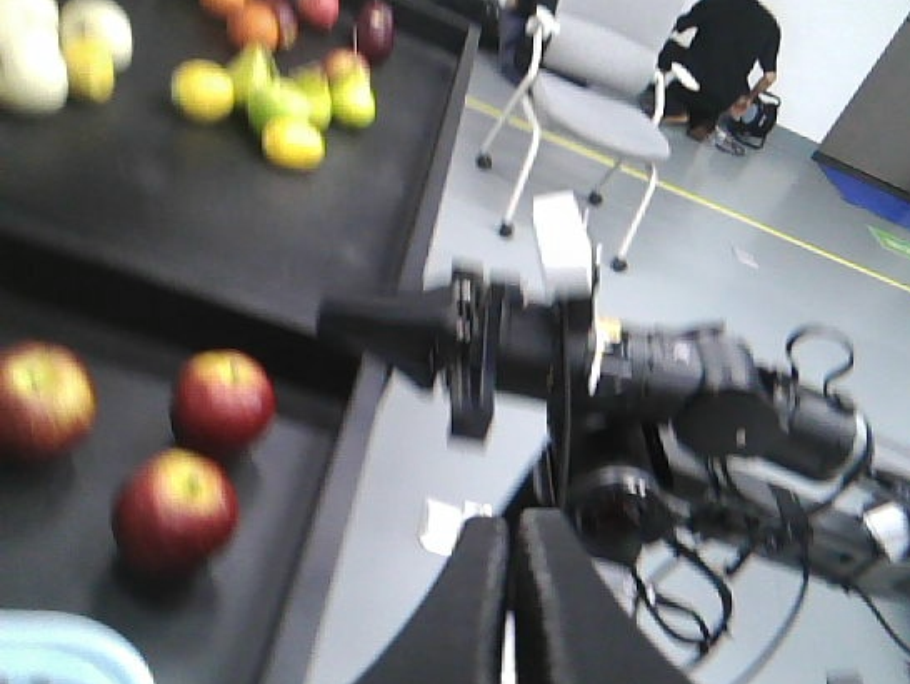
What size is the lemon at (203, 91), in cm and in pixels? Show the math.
True size ≈ 8.2 cm
Edge pixels: (203, 60), (203, 122)
Apparent size = 122 − 60 = 62 px
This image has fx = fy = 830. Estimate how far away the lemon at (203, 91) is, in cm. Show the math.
Distance = focal length × true size / apparent size = 830 × 8.2 / 62 = 109.8 cm
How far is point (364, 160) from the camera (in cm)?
121.0
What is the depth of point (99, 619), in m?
0.537
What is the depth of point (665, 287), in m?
3.144
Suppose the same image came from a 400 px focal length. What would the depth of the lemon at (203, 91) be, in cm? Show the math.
Distance = focal length × true size / apparent size = 400 × 8.2 / 62 = 52.9 cm
